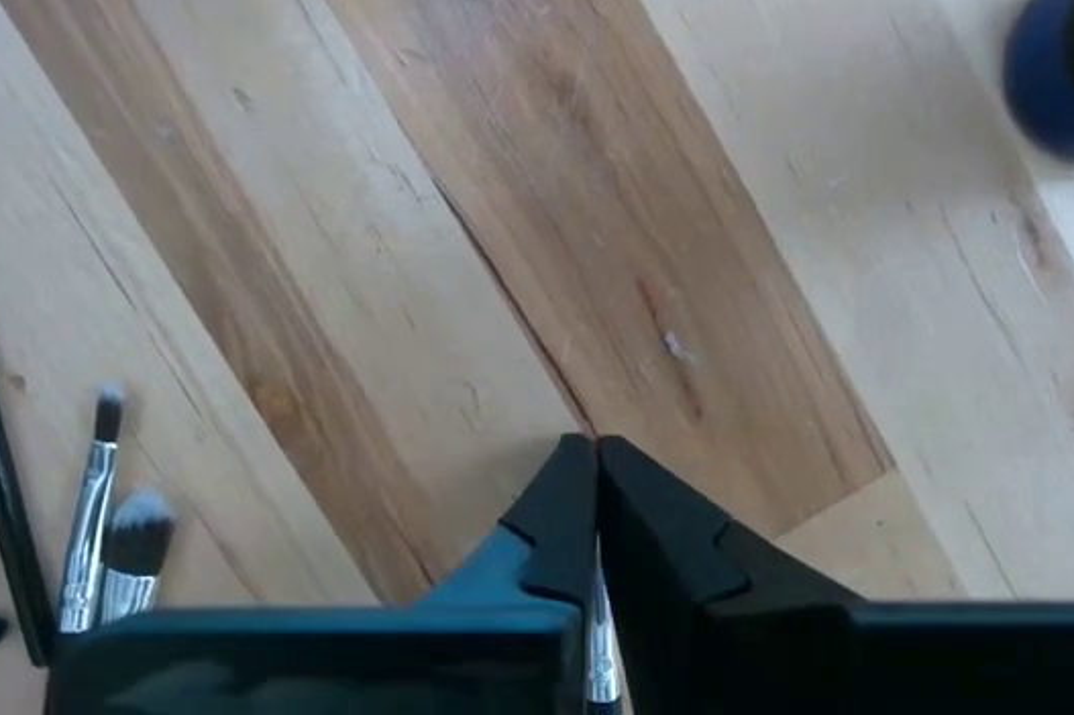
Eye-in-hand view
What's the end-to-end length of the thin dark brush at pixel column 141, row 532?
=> 1.1 cm.
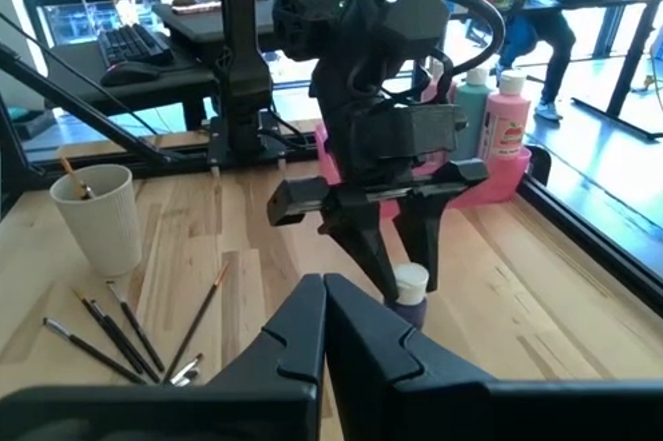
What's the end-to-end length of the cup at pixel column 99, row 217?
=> 12.4 cm.
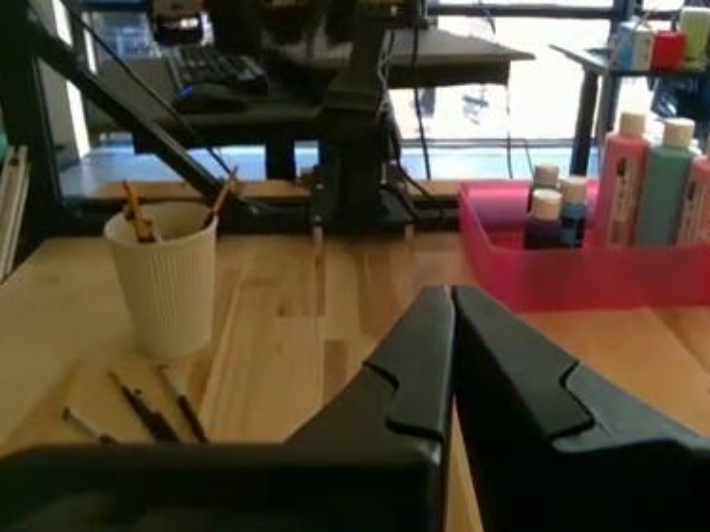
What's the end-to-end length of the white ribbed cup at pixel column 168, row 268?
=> 12.5 cm.
